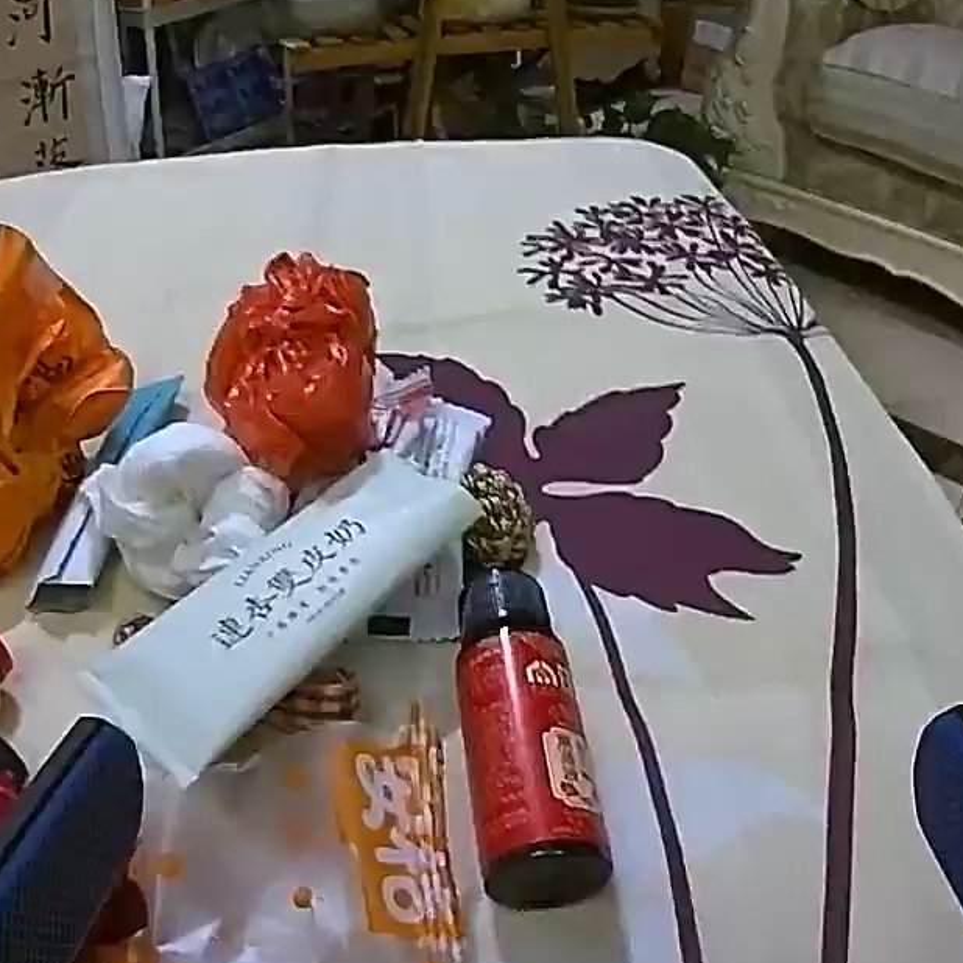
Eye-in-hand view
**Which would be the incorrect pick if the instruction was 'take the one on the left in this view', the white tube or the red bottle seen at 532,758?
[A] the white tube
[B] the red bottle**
B

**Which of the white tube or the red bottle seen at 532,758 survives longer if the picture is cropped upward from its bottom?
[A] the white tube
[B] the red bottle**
A

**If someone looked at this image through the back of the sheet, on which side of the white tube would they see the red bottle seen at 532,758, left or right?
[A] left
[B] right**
A

